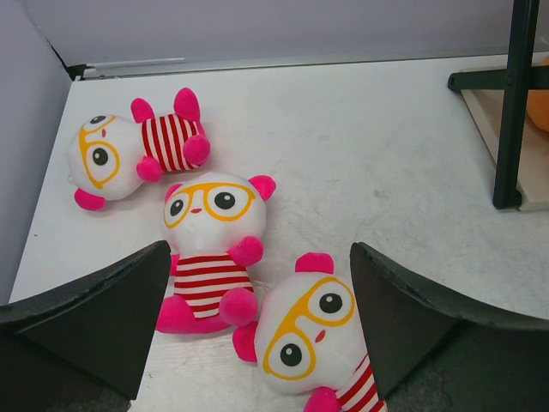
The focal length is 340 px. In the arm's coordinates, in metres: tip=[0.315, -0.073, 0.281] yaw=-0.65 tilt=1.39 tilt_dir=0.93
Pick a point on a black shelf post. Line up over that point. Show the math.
Black shelf post: at (517, 79)
Where the gripper would land: (272, 325)
Gap right in the image ~ 0.279 m
Gap up in the image ~ 0.265 m
Image right, in the arm's axes = (cos(yaw), sin(yaw)) = (cos(-0.65), sin(-0.65)) = (0.796, -0.605)
Image up, in the arm's axes = (-sin(yaw), cos(yaw)) = (0.605, 0.796)
Move = gap right * image right + gap up * image up = 0.279 * (0.796, -0.605) + 0.265 * (0.605, 0.796) = (0.382, 0.042) m
Goal = tip + move = (0.315, -0.073) + (0.382, 0.042) = (0.697, -0.031) m
Length of the move = sqrt(0.382**2 + 0.042**2) = 0.384 m
Lined up to begin with (within 0.02 m)? 0.384 >= 0.02, so no
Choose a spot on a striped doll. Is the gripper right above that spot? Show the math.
Striped doll: at (214, 221)
Where the gripper would land: (272, 325)
Gap right in the image ~ -0.062 m
Gap up in the image ~ 0.102 m
Image right, in the arm's axes = (cos(yaw), sin(yaw)) = (cos(-0.65), sin(-0.65)) = (0.796, -0.605)
Image up, in the arm's axes = (-sin(yaw), cos(yaw)) = (0.605, 0.796)
Move = gap right * image right + gap up * image up = -0.062 * (0.796, -0.605) + 0.102 * (0.605, 0.796) = (0.012, 0.119) m
Goal = tip + move = (0.315, -0.073) + (0.012, 0.119) = (0.327, 0.046) m
Length of the move = sqrt(0.012**2 + 0.119**2) = 0.120 m
Lined up (within 0.02 m)? 0.120 >= 0.02, so no
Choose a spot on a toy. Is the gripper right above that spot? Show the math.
Toy: at (117, 154)
Where the gripper would land: (272, 325)
Gap right in the image ~ -0.196 m
Gap up in the image ~ 0.200 m
Image right, in the arm's axes = (cos(yaw), sin(yaw)) = (cos(-0.65), sin(-0.65)) = (0.796, -0.605)
Image up, in the arm's axes = (-sin(yaw), cos(yaw)) = (0.605, 0.796)
Move = gap right * image right + gap up * image up = -0.196 * (0.796, -0.605) + 0.200 * (0.605, 0.796) = (-0.035, 0.278) m
Goal = tip + move = (0.315, -0.073) + (-0.035, 0.278) = (0.280, 0.205) m
Length of the move = sqrt((-0.035)**2 + 0.278**2) = 0.280 m
Lined up (within 0.02 m)? 0.280 >= 0.02, so no
